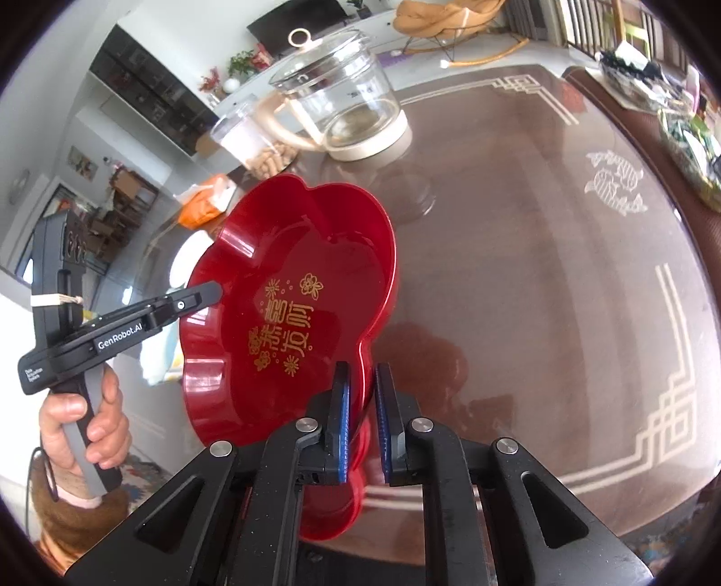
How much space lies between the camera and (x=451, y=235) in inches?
10.70

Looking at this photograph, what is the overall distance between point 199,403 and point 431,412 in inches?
7.22

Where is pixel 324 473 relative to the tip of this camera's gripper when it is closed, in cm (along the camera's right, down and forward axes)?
(-1.0, 1.0, -6.7)

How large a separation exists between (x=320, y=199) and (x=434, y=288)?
5.91 inches

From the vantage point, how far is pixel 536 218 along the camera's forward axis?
232 millimetres

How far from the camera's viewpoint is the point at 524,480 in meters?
0.052

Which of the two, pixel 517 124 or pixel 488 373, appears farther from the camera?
pixel 517 124

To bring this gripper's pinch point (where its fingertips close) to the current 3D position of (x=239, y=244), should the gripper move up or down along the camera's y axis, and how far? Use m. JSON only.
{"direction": "up", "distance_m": 0.075}

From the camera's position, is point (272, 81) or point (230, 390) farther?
point (272, 81)

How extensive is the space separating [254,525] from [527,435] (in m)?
0.213

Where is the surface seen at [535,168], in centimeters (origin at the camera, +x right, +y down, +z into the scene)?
(20.9, -15.1, 25.0)

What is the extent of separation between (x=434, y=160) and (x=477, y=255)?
0.518 feet

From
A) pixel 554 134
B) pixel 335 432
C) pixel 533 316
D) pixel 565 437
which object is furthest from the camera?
pixel 554 134

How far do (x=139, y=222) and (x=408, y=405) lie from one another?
194.55 inches

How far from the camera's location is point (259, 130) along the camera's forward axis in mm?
408

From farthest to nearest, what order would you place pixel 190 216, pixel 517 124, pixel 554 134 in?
pixel 190 216, pixel 517 124, pixel 554 134

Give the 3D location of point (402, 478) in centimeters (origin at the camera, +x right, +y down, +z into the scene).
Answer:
(1.2, 4.9, 6.3)

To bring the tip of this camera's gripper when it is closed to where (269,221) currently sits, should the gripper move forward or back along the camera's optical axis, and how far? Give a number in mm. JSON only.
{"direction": "forward", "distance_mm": 52}

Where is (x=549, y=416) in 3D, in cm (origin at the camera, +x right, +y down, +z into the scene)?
(15.2, 9.3, 16.7)

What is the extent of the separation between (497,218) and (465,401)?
18.3 centimetres

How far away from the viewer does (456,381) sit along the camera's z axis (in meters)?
0.216

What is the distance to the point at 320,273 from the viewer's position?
0.166 meters

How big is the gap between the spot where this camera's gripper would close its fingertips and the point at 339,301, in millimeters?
44

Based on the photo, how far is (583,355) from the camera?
0.170 meters

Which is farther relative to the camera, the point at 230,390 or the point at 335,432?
the point at 230,390

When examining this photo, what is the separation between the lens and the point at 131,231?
11.208ft

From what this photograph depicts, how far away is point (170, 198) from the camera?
2.932 metres
